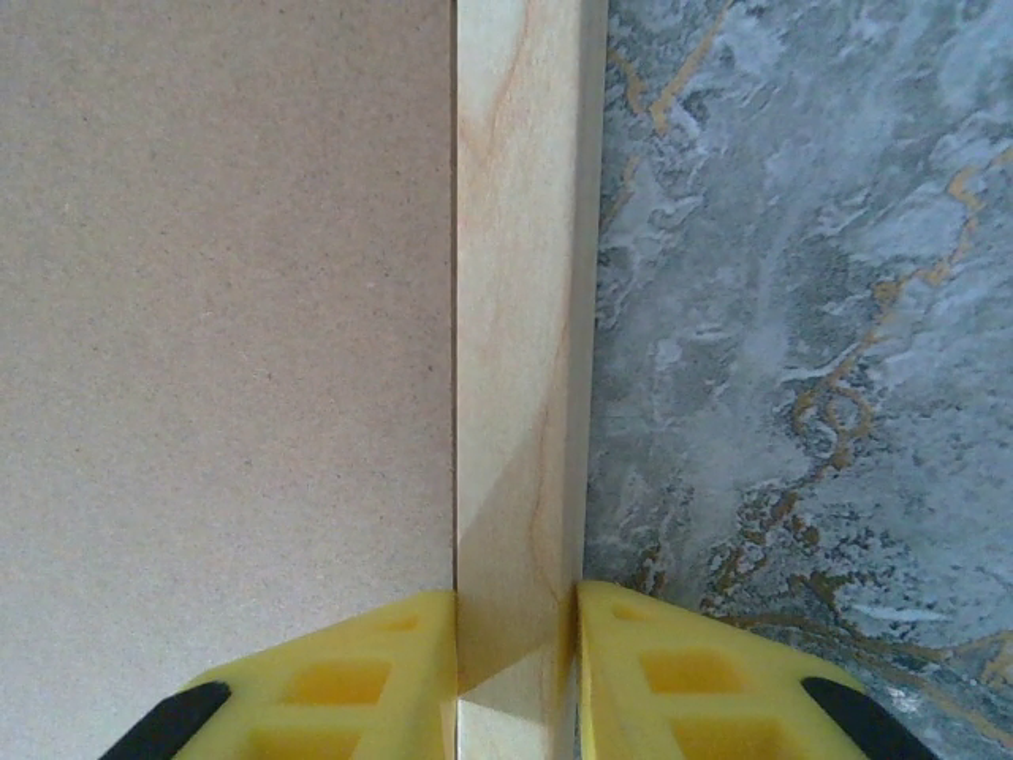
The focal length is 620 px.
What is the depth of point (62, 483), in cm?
12.9
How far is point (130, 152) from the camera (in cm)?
11.0
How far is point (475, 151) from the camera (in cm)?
7.9
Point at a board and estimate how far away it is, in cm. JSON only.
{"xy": [529, 56], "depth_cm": 7.5}
